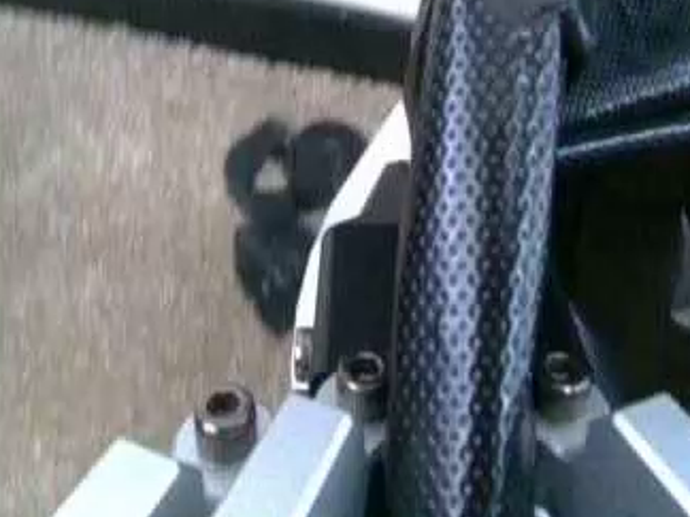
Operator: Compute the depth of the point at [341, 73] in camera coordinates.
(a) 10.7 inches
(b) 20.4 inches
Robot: (b) 20.4 inches
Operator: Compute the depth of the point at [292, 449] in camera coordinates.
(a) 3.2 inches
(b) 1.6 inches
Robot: (a) 3.2 inches
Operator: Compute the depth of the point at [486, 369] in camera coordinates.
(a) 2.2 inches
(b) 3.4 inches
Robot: (b) 3.4 inches
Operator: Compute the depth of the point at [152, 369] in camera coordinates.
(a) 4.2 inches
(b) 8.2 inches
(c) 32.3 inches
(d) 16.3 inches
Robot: (d) 16.3 inches
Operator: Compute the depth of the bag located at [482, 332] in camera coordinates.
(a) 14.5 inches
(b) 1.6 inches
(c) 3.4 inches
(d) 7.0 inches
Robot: (c) 3.4 inches
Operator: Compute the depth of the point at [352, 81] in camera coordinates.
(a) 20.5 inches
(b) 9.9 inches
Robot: (a) 20.5 inches
